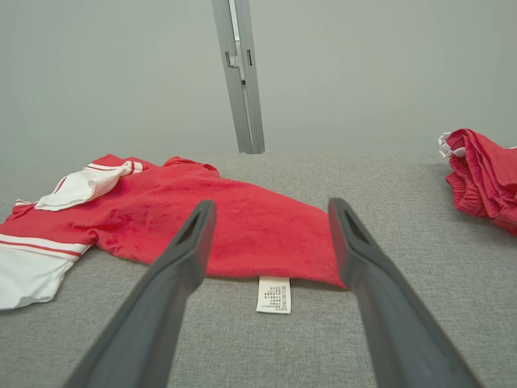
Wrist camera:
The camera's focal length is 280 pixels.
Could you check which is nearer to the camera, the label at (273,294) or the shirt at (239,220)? the label
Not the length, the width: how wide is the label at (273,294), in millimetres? 26 mm
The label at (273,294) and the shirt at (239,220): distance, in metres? 0.074 m
